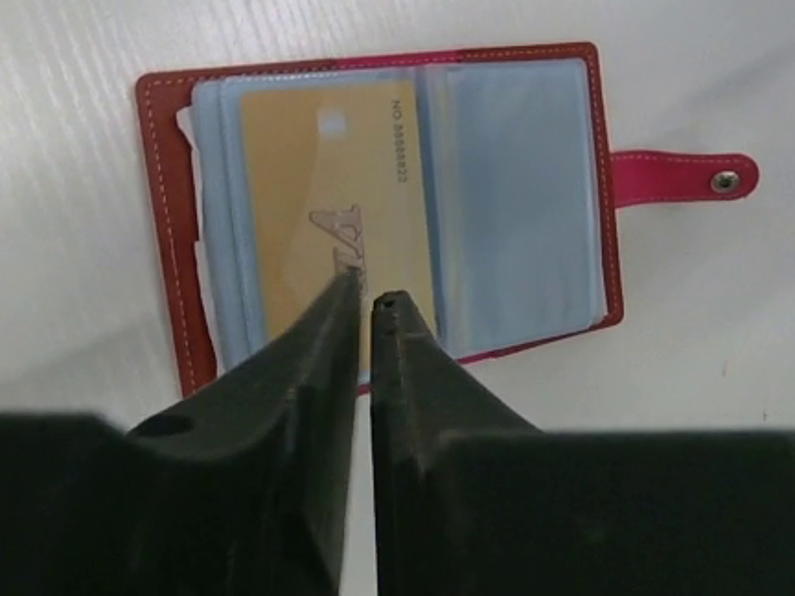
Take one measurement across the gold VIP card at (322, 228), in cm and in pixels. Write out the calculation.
Physical span ≈ 5.3 cm
Edge pixels: (257, 235), (426, 219)
Apparent span = sqrt((426 - 257)^2 + (235 - 219)^2) = 170 px
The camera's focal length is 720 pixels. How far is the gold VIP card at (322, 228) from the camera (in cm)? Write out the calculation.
Depth = focal length * physical span / apparent span = 720 * 5.3 / 170 = 22.4 cm
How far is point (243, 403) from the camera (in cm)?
8.5
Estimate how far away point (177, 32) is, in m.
0.200
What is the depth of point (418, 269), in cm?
22.6
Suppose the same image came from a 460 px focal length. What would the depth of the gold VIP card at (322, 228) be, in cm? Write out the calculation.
Depth = focal length * physical span / apparent span = 460 * 5.3 / 170 = 14.3 cm
